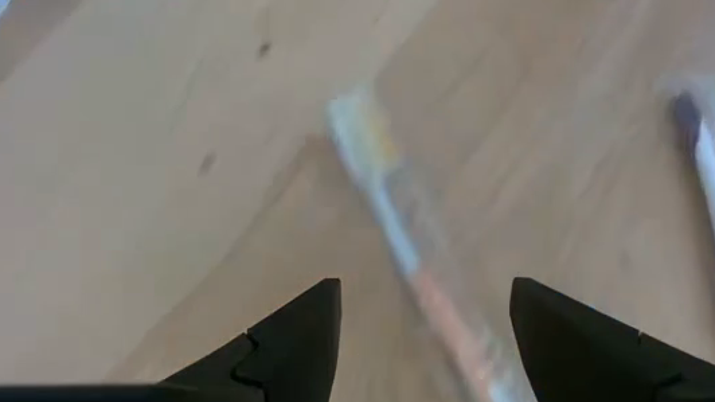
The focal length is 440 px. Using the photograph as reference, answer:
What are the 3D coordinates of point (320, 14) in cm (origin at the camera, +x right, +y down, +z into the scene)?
(-1.3, -6.8, 16.3)

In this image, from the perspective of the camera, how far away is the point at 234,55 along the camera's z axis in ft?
0.516

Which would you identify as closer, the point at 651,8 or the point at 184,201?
the point at 184,201

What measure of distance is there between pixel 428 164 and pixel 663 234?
105 mm

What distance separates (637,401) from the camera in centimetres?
5.8

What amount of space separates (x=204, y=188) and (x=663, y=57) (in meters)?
0.194

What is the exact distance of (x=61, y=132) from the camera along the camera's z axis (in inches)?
5.81

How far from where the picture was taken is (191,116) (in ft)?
0.503

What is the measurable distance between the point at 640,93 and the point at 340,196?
13.4cm

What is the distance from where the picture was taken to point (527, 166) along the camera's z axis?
16.7 centimetres

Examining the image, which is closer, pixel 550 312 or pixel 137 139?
pixel 550 312

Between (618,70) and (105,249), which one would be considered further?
(618,70)

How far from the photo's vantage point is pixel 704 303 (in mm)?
171

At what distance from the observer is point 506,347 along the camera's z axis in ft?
0.522

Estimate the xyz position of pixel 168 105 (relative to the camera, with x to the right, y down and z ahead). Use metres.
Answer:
(-0.064, -0.032, 0.153)

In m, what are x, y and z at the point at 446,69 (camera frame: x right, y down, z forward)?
(0.034, -0.050, 0.167)

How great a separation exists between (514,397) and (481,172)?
0.086 meters

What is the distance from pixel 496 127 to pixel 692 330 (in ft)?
0.388

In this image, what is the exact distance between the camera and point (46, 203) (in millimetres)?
145

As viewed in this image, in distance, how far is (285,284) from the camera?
5.96 inches

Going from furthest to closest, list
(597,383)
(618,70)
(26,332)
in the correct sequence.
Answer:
1. (618,70)
2. (26,332)
3. (597,383)

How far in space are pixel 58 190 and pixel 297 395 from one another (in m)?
0.119

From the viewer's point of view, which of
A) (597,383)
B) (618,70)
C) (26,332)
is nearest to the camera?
(597,383)
